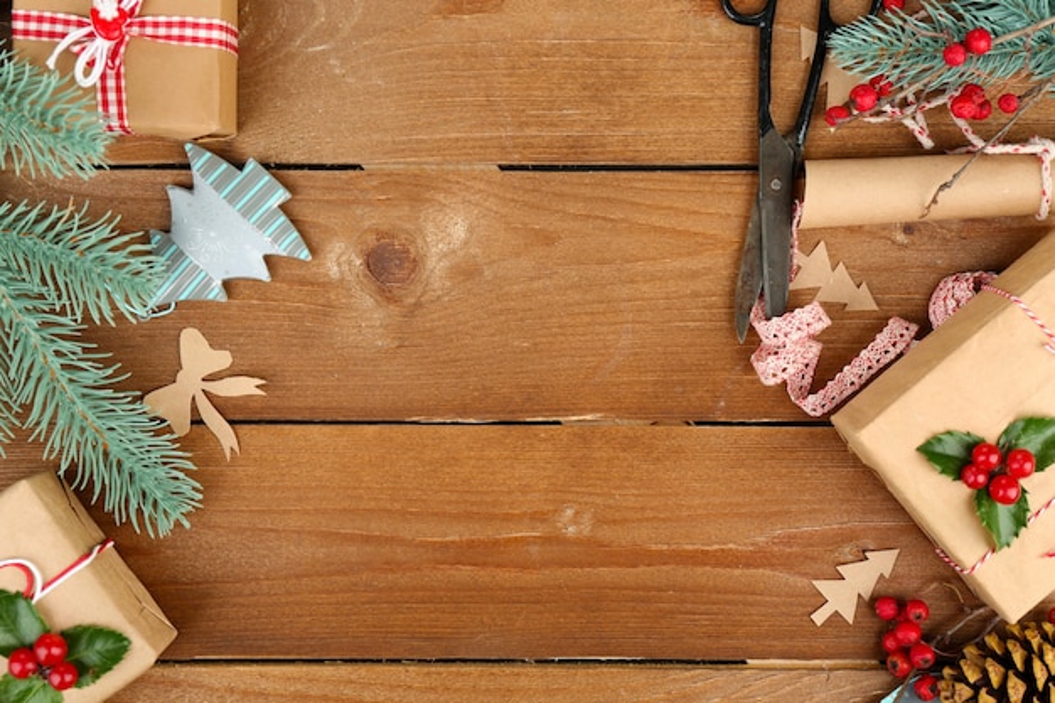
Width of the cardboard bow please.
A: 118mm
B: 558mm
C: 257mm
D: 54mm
D
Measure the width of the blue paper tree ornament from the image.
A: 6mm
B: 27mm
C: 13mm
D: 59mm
D
